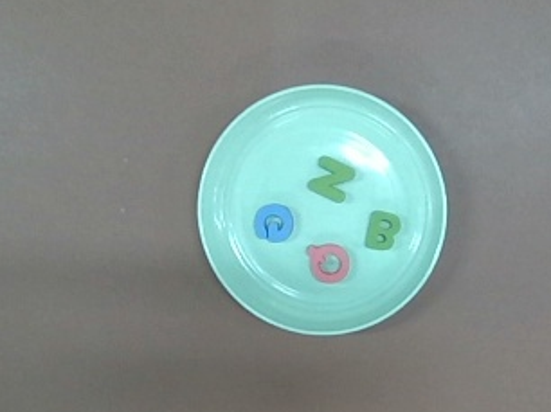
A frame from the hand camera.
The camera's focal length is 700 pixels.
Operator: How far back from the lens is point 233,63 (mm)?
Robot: 593 mm
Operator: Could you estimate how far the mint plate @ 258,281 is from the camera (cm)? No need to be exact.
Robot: 58 cm
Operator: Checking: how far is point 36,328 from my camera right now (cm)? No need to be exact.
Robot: 64 cm
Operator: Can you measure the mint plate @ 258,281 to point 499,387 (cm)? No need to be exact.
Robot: 22 cm
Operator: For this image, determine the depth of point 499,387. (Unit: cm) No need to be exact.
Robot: 56 cm
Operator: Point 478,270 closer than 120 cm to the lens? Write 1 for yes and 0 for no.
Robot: 1
